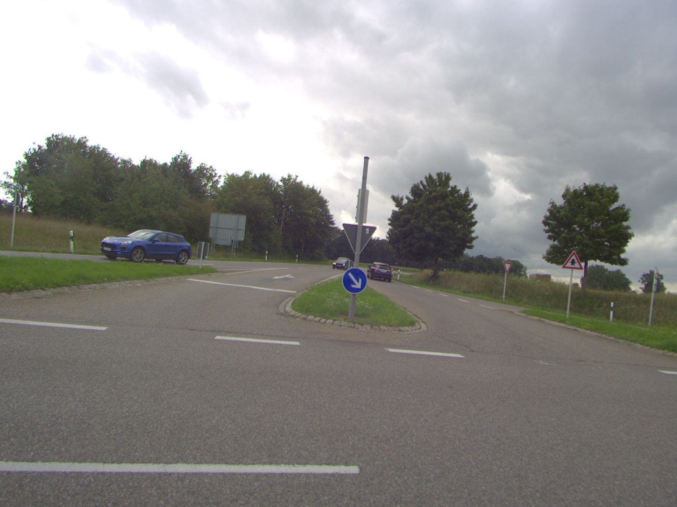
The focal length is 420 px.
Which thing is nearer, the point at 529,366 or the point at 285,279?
the point at 529,366

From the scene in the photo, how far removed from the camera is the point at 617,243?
26.4 meters

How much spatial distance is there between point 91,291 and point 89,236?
2164cm

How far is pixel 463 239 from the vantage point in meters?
39.8

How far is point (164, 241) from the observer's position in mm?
21606

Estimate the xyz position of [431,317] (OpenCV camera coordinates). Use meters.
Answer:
(2.87, 1.89, 12.62)

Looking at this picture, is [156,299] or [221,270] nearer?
[156,299]

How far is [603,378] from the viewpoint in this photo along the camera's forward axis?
22.2 feet

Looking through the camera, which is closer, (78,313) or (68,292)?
(78,313)

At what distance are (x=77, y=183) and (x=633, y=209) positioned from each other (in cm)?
4613

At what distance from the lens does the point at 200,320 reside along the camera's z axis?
810cm

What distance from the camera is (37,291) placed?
893 cm

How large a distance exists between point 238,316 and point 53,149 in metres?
47.8

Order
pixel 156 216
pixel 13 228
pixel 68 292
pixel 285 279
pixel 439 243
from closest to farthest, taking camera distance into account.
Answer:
pixel 68 292
pixel 285 279
pixel 13 228
pixel 156 216
pixel 439 243

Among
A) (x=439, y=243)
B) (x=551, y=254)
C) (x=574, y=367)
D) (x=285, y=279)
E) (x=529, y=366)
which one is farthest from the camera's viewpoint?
(x=439, y=243)

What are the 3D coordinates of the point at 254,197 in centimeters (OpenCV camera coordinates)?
(-893, -575, 4544)

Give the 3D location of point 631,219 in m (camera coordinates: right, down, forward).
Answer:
(20.14, -2.22, 27.63)

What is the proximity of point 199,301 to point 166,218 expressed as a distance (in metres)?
28.5

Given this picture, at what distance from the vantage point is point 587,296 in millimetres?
28469

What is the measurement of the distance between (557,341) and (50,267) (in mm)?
13856

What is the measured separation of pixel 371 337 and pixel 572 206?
984 inches

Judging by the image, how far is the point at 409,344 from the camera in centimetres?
790

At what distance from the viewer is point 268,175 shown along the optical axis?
208 ft
